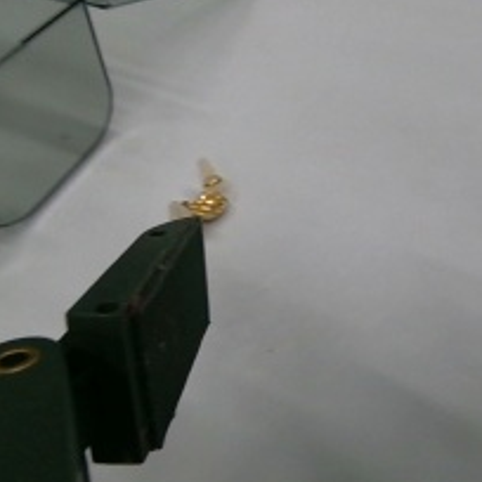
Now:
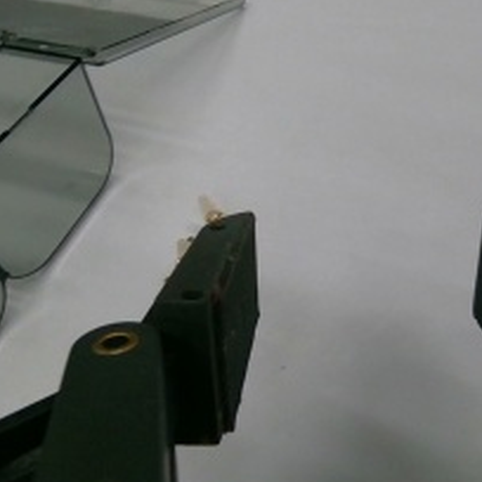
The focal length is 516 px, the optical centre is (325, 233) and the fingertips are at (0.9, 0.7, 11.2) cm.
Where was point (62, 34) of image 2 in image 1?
out of view
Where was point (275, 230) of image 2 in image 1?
[277, 204]
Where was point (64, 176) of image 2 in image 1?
[57, 125]
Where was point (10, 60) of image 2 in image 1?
out of view
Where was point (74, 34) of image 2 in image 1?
out of view
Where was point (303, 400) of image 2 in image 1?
[289, 388]
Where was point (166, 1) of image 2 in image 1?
out of view
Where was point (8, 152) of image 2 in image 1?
out of view
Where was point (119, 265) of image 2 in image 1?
[106, 225]
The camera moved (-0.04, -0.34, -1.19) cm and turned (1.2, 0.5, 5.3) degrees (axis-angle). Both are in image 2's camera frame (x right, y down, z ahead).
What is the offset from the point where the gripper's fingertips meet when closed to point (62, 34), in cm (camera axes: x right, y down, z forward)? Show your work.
Match in image 1: out of view, so can't triangulate
Estimated depth ~ 17.5 cm
Right of the camera = (x - centre x) * depth / focal length = (62 - 325) * 17.5 / 516 = -8.9 cm
Down from the camera = (y - centre y) * depth / focal length = (34 - 233) * 17.5 / 516 = -6.7 cm
From the fingertips = (right, down, depth) - fingertips = (-8.9, -6.7, 17.5) - (0.9, 0.7, 11.2) = (-9.8, -7.4, 6.3) cm
Would the fingertips close on that exact spot? no
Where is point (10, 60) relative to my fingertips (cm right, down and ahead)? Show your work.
Match in image 1: out of view, so can't triangulate
Estimated depth ~ 17.6 cm
Right of the camera ~ -10.9 cm
Down from the camera ~ -6.0 cm
From the fingertips = (right, down, depth) - fingertips = (-10.9, -6.0, 17.6) - (0.9, 0.7, 11.2) = (-11.8, -6.7, 6.4) cm
Would the fingertips close on that exact spot? no
